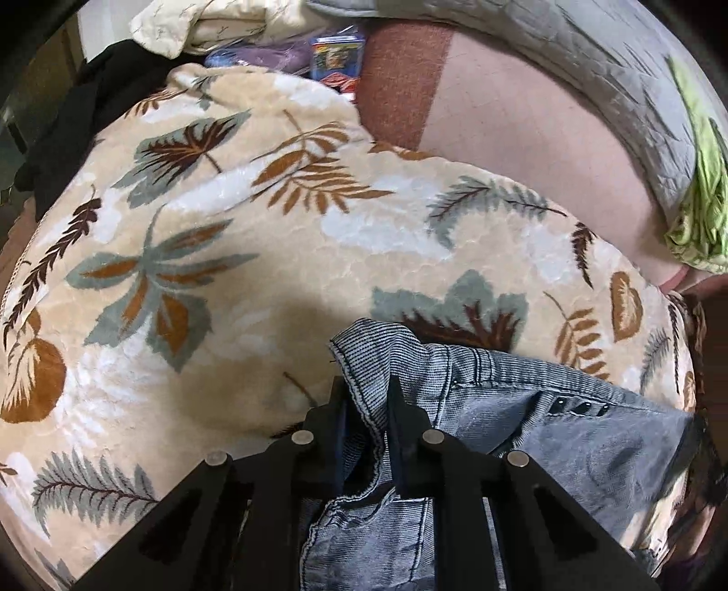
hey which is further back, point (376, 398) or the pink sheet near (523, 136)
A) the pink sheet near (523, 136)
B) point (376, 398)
A) the pink sheet near (523, 136)
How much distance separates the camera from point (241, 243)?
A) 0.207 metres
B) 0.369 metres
A) 0.207 metres
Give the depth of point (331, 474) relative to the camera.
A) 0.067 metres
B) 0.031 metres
A) 0.067 metres
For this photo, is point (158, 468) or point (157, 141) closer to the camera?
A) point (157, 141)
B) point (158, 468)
B) point (158, 468)
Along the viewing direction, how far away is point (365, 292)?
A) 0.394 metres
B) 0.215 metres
B) 0.215 metres
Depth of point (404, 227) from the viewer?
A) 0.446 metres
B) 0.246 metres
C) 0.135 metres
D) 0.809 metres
B) 0.246 metres
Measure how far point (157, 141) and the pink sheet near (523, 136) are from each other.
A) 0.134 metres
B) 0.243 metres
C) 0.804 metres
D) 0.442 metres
D) 0.442 metres
